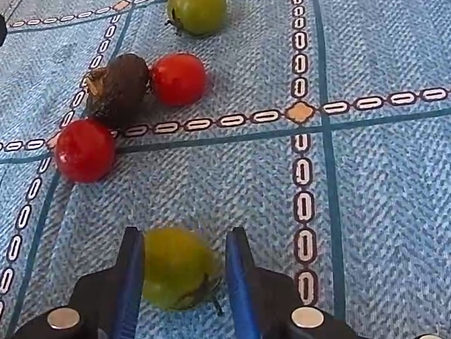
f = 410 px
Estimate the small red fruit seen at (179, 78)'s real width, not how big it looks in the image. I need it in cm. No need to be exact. roughly 3cm
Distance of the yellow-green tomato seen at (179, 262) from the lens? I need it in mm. roughly 121mm
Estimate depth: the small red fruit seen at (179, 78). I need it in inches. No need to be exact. roughly 8in
